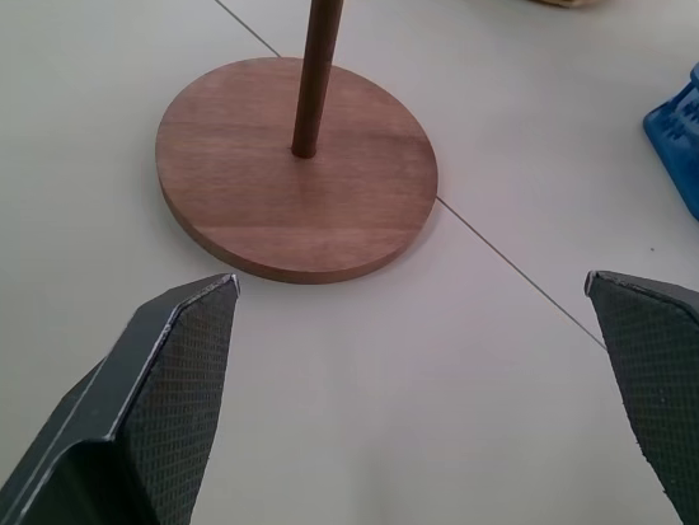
Q1. Need to know the nearer one: pixel [390, 155] or pixel [267, 251].
A1. Pixel [267, 251]

Q2. dist pixel [369, 502] to pixel [622, 323]?
A2. 4.6 in

Q3. Is distance camera to pixel [379, 331] smaller than 5 in? (Y/N)
A3. N

Q4. Need to know the nearer one: pixel [622, 323] or pixel [304, 134].
A4. Pixel [622, 323]

